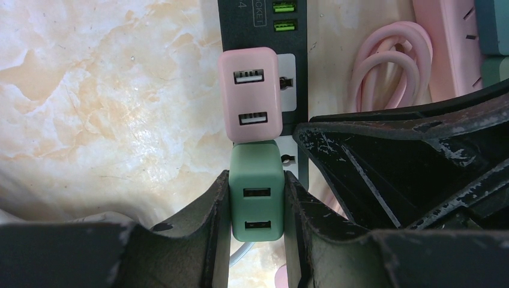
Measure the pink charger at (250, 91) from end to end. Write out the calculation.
Physical size: about 3.9 cm
Endpoints: (246, 49), (255, 141)
Apparent size = sqrt((255 - 246)^2 + (141 - 49)^2) = 92 px
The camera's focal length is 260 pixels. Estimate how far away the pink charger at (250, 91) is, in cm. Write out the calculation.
Distance = focal length * physical size / apparent size = 260 * 3.9 / 92 = 11.0 cm
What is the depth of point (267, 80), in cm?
10.8
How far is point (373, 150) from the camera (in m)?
0.117
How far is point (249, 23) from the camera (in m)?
0.141
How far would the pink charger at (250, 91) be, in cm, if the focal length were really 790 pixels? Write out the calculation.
Distance = focal length * physical size / apparent size = 790 * 3.9 / 92 = 33.5 cm
